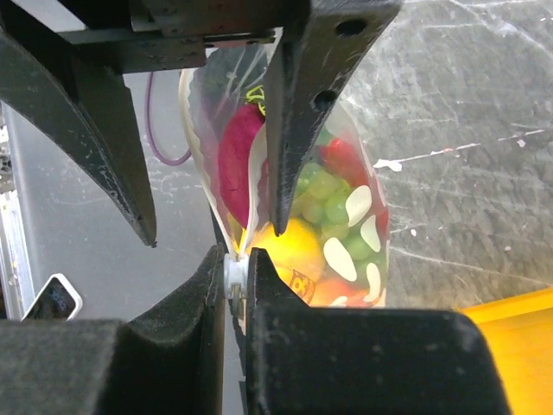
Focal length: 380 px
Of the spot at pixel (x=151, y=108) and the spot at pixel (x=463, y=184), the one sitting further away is the spot at pixel (x=151, y=108).
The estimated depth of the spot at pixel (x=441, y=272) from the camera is 43.5 centimetres.
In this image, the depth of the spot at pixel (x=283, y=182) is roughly 15.1 centimetres.
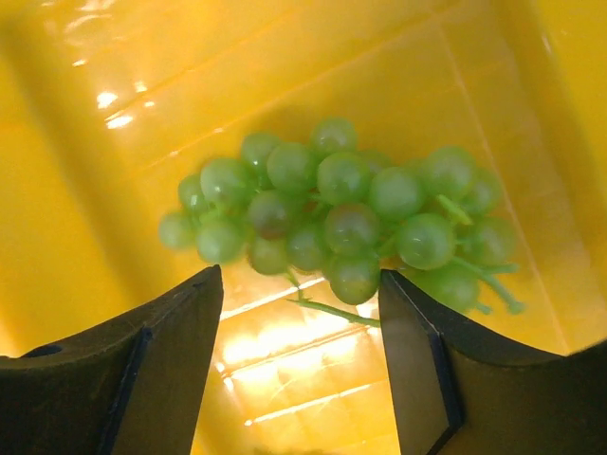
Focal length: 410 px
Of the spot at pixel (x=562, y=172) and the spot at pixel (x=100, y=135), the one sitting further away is the spot at pixel (x=100, y=135).
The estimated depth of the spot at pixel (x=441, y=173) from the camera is 14.3 centimetres.
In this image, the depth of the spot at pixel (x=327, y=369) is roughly 19.8 centimetres.
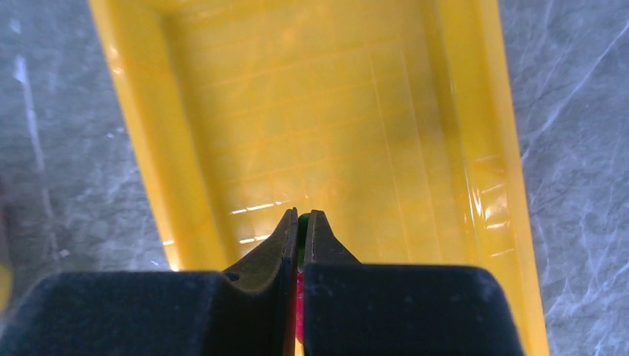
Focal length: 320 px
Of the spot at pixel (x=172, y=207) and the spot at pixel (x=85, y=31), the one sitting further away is the spot at pixel (x=85, y=31).
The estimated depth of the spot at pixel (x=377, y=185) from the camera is 27.2 centimetres.
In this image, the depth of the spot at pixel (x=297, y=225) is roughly 12.0 centimetres.
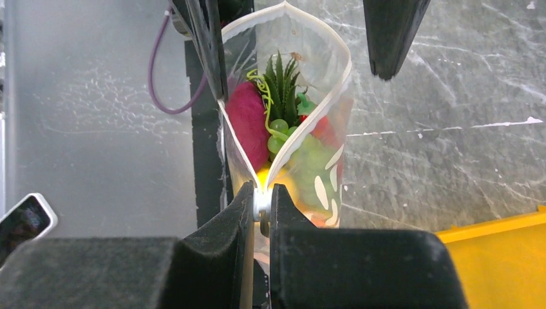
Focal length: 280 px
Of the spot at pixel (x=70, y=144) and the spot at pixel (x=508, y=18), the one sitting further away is the spot at pixel (x=70, y=144).
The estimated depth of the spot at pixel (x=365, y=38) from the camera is 45.8 centimetres.
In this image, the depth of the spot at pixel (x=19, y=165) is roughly 53.2 centimetres.
